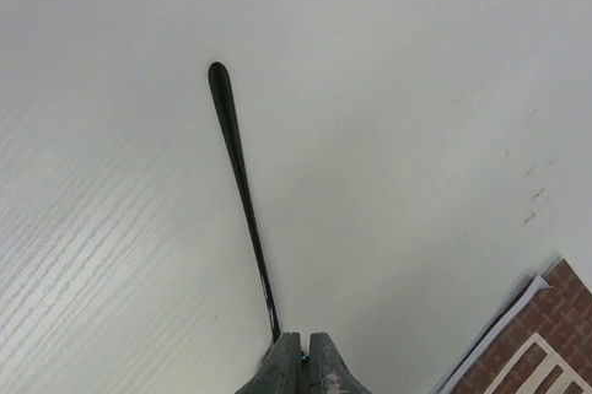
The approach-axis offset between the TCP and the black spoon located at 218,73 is 183 millimetres.
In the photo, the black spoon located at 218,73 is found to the left of the gripper.
